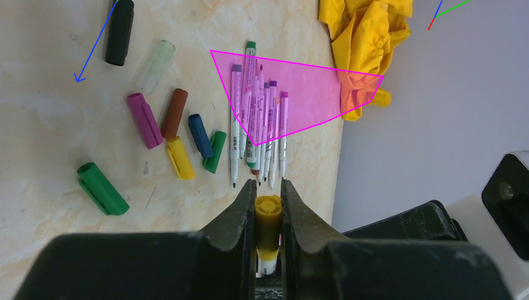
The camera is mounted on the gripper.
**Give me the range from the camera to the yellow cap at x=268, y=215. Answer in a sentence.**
It's 4.3 inches away.

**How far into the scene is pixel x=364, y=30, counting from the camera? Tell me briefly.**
Roughly 20.0 inches.

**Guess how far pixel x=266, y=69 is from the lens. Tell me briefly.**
13.4 inches or so.

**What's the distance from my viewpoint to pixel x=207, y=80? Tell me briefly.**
Depth: 10.0 inches.

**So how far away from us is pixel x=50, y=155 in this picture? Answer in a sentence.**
Pixel x=50, y=155 sits about 6.0 inches away.

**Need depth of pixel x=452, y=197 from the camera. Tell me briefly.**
About 26.8 inches from the camera.

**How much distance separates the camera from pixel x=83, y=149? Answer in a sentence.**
Its depth is about 6.6 inches.

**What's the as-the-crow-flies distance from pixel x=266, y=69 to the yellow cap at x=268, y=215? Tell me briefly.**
Close to 10.4 inches.

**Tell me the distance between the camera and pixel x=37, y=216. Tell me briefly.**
Depth: 5.9 inches.

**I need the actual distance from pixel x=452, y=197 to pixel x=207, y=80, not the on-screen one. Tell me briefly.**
27.7 inches

